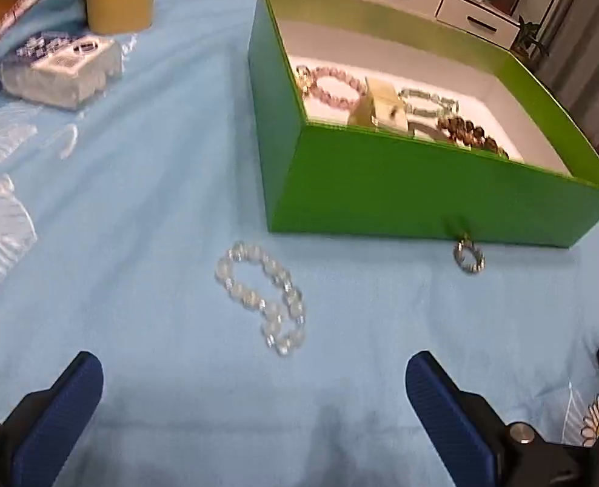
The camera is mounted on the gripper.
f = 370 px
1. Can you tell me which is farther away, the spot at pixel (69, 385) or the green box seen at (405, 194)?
the green box seen at (405, 194)
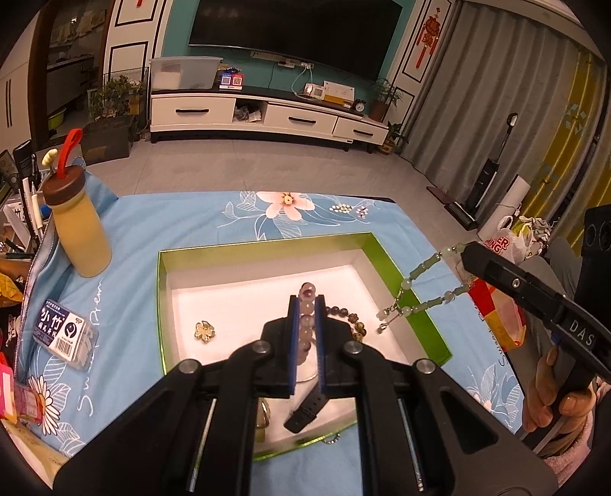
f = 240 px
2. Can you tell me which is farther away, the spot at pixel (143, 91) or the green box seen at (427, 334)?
the spot at pixel (143, 91)
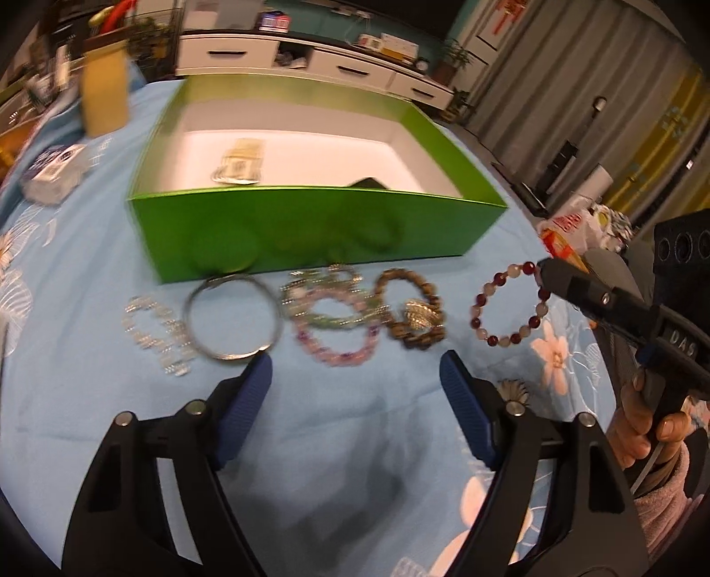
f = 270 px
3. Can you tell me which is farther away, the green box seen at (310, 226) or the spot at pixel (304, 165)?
the spot at pixel (304, 165)
